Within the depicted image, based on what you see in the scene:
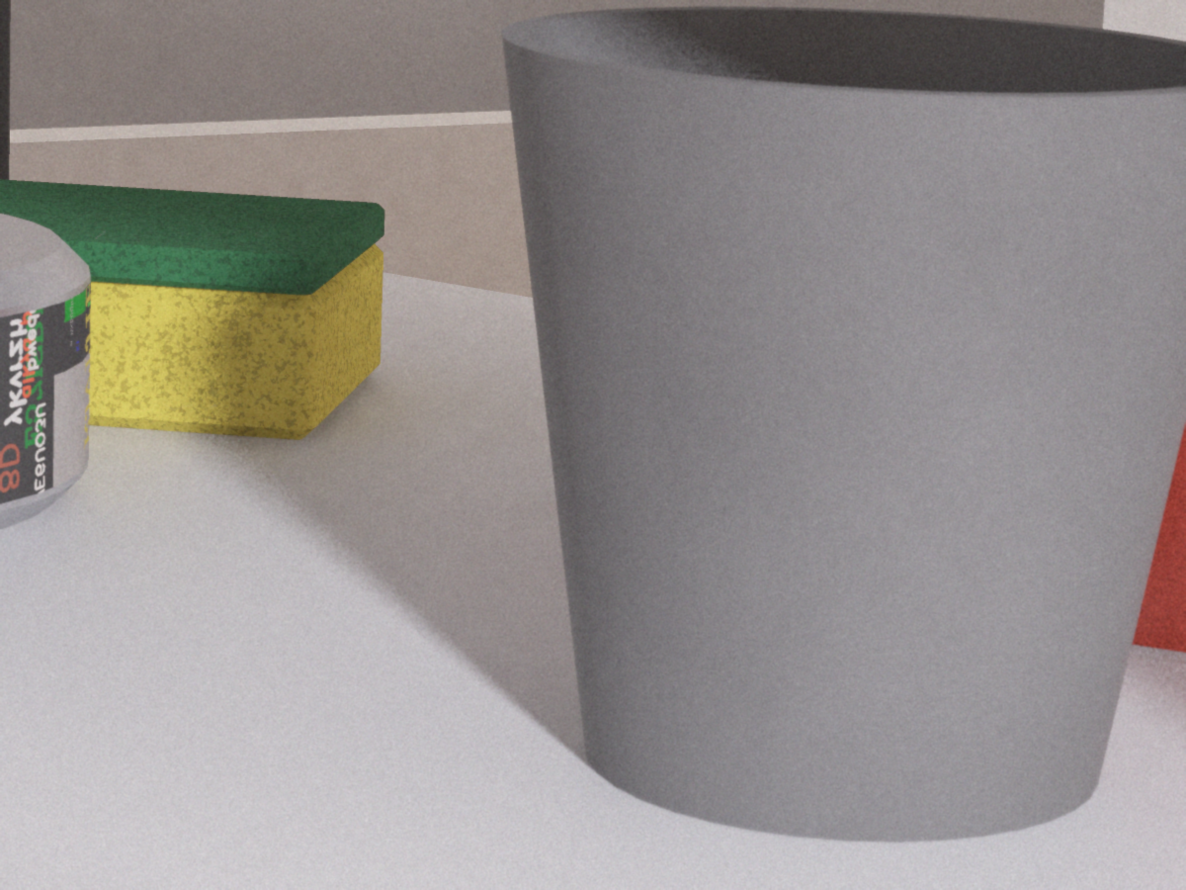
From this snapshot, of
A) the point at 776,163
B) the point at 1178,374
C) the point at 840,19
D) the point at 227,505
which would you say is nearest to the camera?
the point at 776,163

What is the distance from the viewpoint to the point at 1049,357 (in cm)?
36.4

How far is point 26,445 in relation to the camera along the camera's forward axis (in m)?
0.488

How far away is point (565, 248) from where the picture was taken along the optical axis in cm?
37.6

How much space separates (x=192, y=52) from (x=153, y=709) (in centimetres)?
318.8

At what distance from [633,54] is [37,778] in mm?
105

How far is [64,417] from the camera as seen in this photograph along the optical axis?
1.628ft

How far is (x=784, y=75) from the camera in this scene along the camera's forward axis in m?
0.426

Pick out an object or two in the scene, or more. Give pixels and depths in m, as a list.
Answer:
- cup (854,400): 0.362 m

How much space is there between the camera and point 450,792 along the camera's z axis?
0.389 meters

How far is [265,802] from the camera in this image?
38.4 cm

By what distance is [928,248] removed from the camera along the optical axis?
0.356m

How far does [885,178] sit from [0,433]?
0.169m

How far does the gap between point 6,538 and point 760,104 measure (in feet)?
0.557

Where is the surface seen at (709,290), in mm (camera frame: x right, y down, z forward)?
(11, -15, 363)

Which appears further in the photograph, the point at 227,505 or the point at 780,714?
the point at 227,505

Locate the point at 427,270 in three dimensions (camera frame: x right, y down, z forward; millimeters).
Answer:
(-40, -43, 902)

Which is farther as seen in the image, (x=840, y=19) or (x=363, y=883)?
(x=840, y=19)
